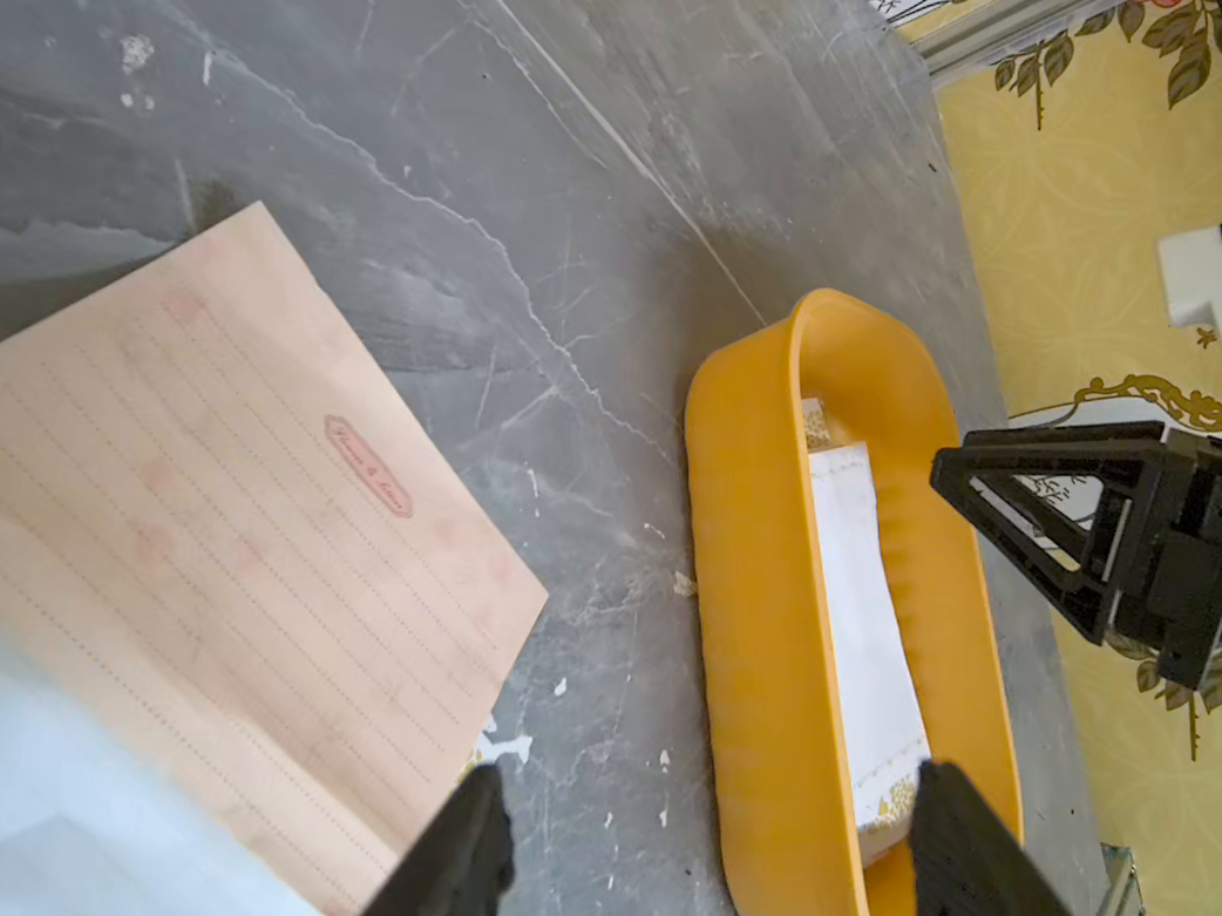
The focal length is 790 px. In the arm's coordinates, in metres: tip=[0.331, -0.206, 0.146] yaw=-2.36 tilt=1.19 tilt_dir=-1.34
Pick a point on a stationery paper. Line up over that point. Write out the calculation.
Stationery paper: pixel (176, 488)
Going straight down, the gripper lands at: (230, 788)
Error right in the picture ≈ -0.023 m
Error up in the picture ≈ 0.056 m
Picture right, in the arm's axes = (cos(yaw), sin(yaw)) = (cos(-2.36), sin(-2.36)) = (-0.710, -0.704)
Picture up, in the arm's axes = (-sin(yaw), cos(yaw)) = (0.704, -0.710)
Move = error right × picture right + error up × picture up = -0.023 × (-0.710, -0.704) + 0.056 × (0.704, -0.710) = (0.056, -0.024) m
Target = tip + move = (0.331, -0.206) + (0.056, -0.024) = (0.387, -0.230) m
Length of the move = √(0.056² + (-0.024)²) = 0.061 m
Already lined up (within 0.02 m)? 0.061 ≥ 0.02, so no
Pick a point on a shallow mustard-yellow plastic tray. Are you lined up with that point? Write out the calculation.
Shallow mustard-yellow plastic tray: pixel (826, 908)
Going straight down, the gripper lands at: (230, 788)
Error right in the picture ≈ 0.161 m
Error up in the picture ≈ -0.033 m
Picture right, in the arm's axes = (cos(yaw), sin(yaw)) = (cos(-2.36), sin(-2.36)) = (-0.710, -0.704)
Picture up, in the arm's axes = (-sin(yaw), cos(yaw)) = (0.704, -0.710)
Move = error right × picture right + error up × picture up = 0.161 × (-0.710, -0.704) + (-0.033) × (0.704, -0.710) = (-0.138, -0.090) m
Target = tip + move = (0.331, -0.206) + (-0.138, -0.090) = (0.193, -0.296) m
Length of the move = √((-0.138)² + (-0.090)²) = 0.165 m
Lined up (within 0.02 m)? 0.165 ≥ 0.02, so no
